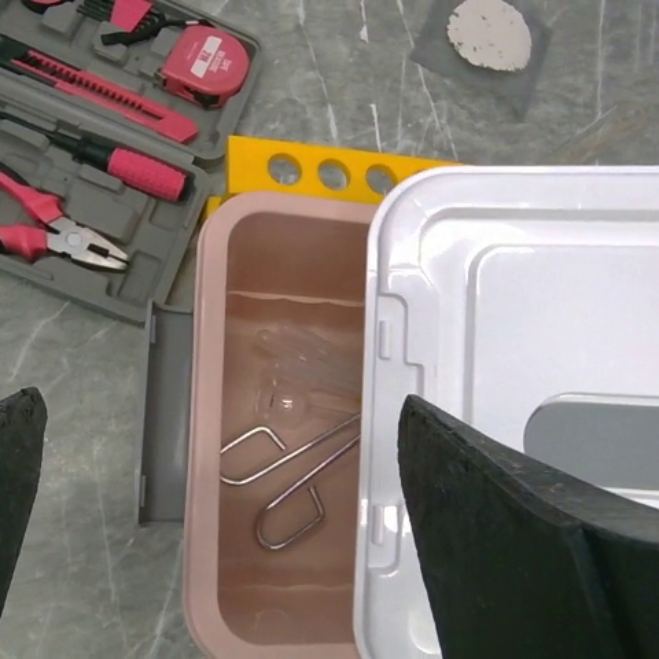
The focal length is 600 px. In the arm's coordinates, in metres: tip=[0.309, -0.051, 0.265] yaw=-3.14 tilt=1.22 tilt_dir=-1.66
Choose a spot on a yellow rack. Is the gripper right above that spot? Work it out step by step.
Yellow rack: pixel (324, 166)
Going straight down, the gripper lands at: (165, 457)
Offset right in the picture ≈ 0.092 m
Offset up in the picture ≈ 0.187 m
Picture right, in the arm's axes = (cos(yaw), sin(yaw)) = (cos(-3.14), sin(-3.14)) = (-1.000, -0.002)
Picture up, in the arm's axes = (-sin(yaw), cos(yaw)) = (0.002, -1.000)
Move = offset right × picture right + offset up × picture up = 0.092 × (-1.000, -0.002) + 0.187 × (0.002, -1.000) = (-0.092, -0.187) m
Goal = tip + move = (0.309, -0.051) + (-0.092, -0.187) = (0.217, -0.238) m
Distance to move = √((-0.092)² + (-0.187)²) = 0.208 m
Lined up (within 0.02 m)? 0.208 ≥ 0.02, so no
